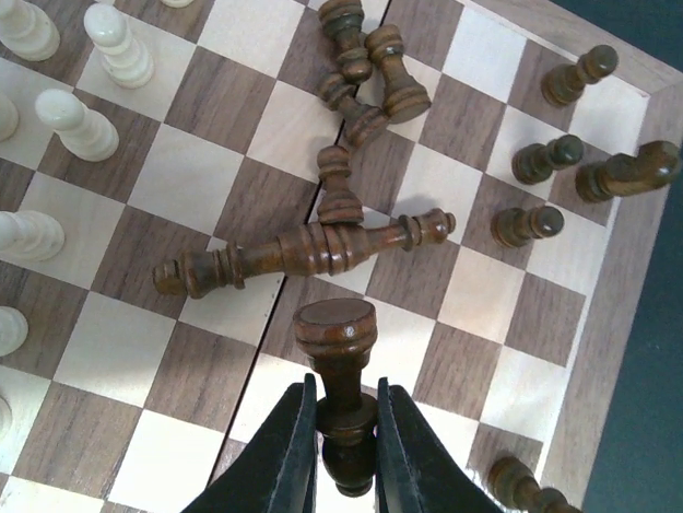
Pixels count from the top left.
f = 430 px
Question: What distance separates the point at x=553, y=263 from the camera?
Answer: The depth is 17.2 centimeters.

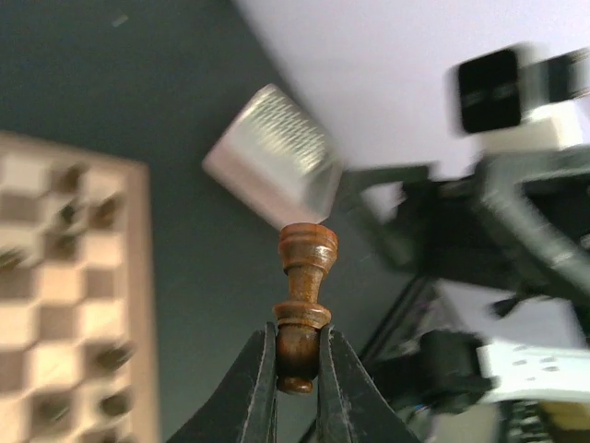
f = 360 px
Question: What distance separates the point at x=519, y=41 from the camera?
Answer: The depth is 55.0 centimeters.

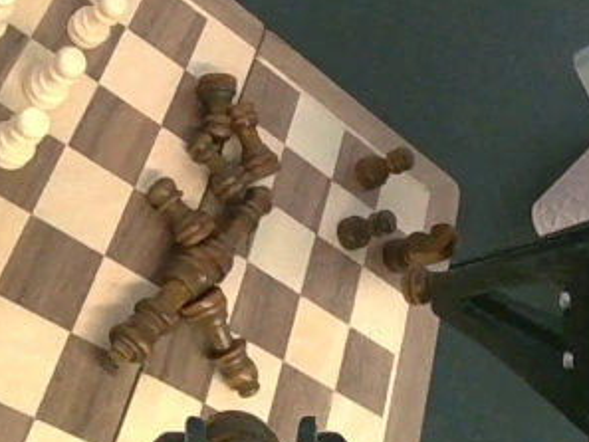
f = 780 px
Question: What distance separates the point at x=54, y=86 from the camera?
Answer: The depth is 26.9 centimeters.

